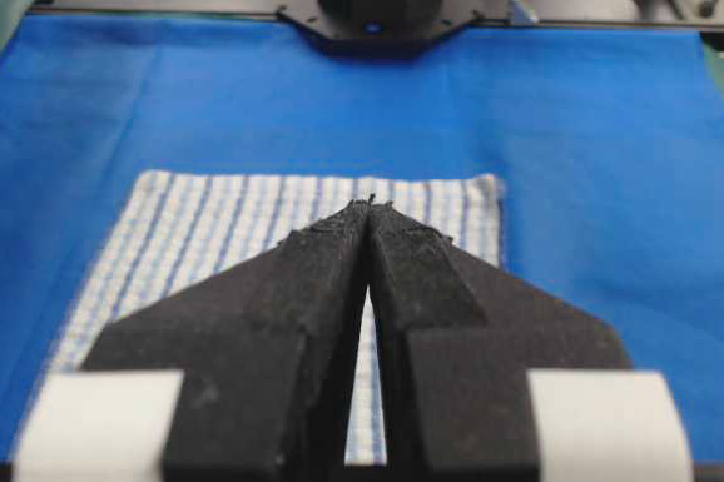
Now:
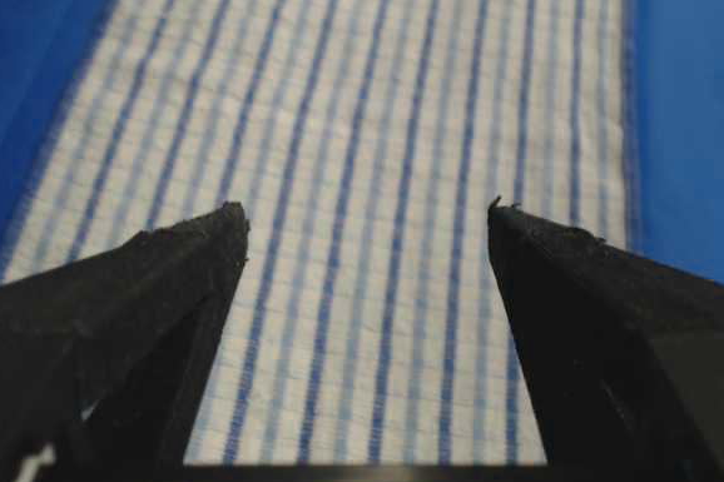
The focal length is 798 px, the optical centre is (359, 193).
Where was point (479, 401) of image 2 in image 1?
out of view
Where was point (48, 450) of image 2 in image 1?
on the gripper
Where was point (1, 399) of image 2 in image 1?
on the gripper
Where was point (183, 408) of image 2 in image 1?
on the gripper
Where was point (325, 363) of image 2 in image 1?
out of view
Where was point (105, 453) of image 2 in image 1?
on the gripper
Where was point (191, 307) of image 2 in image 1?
on the gripper
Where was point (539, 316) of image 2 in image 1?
on the gripper
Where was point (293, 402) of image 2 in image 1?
out of view
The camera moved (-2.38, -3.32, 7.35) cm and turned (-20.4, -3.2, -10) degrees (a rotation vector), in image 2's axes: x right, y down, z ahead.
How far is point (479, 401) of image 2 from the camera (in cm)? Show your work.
Match in image 1: out of view, so can't triangulate
Estimated depth ~ 30.2 cm
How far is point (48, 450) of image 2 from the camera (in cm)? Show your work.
Match in image 1: it moves with the camera, so can't triangulate
Estimated depth ~ 8.8 cm
